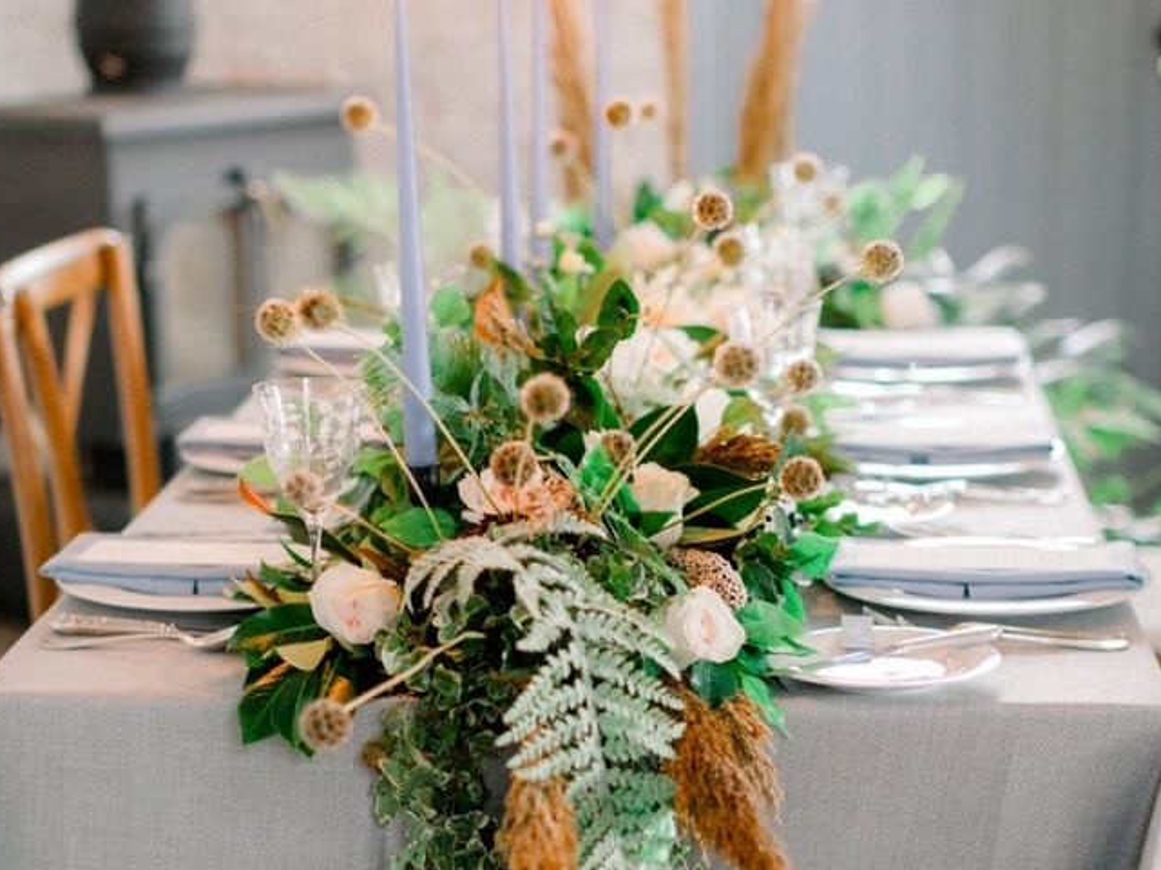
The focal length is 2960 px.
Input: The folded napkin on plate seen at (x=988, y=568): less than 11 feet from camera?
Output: Yes.
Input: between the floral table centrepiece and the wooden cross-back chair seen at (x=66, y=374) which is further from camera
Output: The wooden cross-back chair.
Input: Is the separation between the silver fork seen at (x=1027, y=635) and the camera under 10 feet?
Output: Yes.
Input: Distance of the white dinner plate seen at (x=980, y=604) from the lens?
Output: 8.0 feet.
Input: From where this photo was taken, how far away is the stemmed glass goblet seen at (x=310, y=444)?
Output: 7.5 feet.
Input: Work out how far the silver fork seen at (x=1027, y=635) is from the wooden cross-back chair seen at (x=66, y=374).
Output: 4.6 feet.
